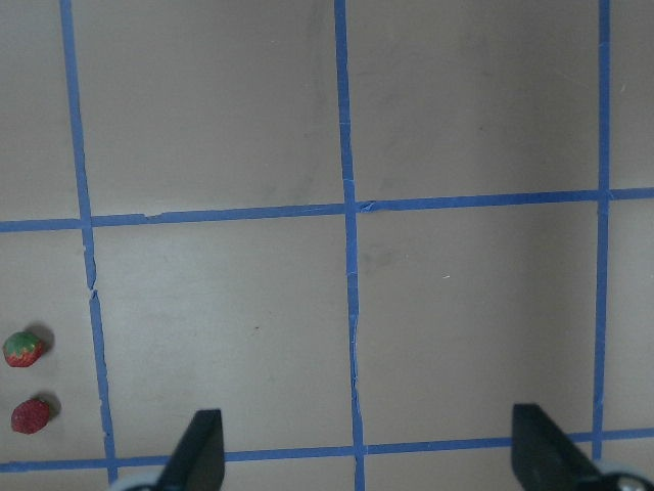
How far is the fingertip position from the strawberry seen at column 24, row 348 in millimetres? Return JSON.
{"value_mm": 400}
